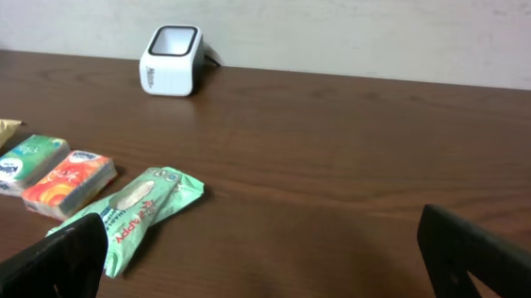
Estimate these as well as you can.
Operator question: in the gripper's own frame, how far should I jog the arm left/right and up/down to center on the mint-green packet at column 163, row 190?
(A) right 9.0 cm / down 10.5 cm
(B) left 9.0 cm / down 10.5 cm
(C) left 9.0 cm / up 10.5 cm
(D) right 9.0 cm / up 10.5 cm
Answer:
(B)
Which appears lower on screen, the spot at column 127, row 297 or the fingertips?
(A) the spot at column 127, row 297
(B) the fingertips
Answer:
(A)
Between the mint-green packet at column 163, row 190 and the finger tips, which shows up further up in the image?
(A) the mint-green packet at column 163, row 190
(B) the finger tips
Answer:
(A)
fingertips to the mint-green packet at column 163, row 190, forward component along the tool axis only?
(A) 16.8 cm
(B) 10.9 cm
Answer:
(A)
